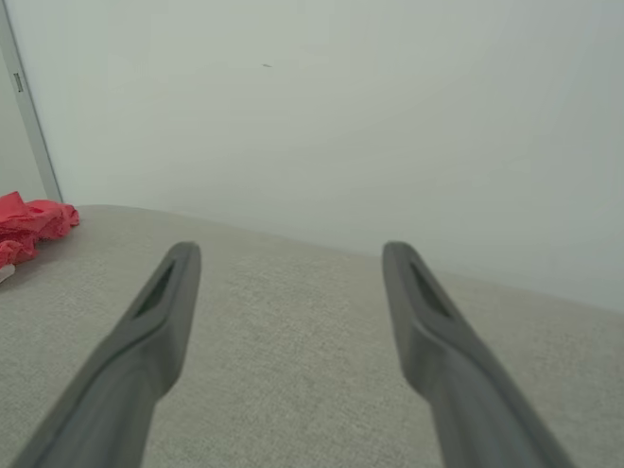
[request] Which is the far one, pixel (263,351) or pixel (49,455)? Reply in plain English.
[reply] Pixel (263,351), I'd say.
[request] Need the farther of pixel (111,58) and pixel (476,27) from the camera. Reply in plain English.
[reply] Probably pixel (111,58).
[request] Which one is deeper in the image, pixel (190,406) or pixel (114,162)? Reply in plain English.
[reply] Pixel (114,162) is further away.
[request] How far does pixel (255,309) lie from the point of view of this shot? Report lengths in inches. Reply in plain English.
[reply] Close to 14.2 inches.
